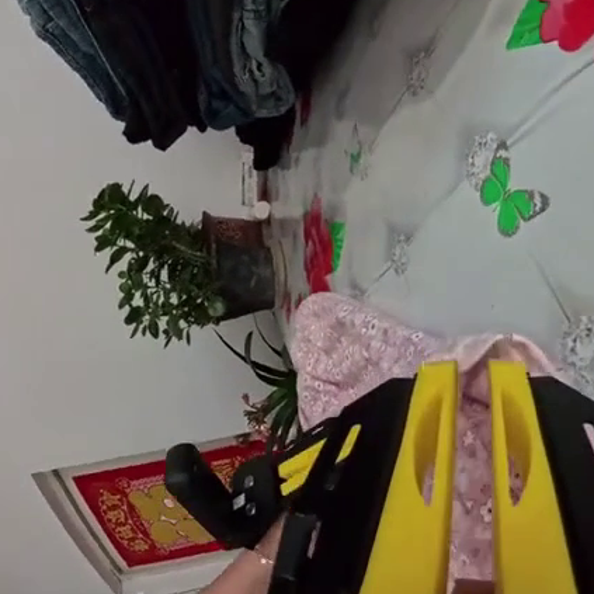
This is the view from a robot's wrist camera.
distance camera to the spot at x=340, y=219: 47.0 cm.
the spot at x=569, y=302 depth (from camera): 13.6 cm.
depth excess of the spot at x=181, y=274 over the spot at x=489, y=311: 75.6 cm.
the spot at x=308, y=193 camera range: 65.3 cm.
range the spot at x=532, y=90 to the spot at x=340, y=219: 32.1 cm.
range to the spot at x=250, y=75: 52.7 cm.
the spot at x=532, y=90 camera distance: 15.4 cm.
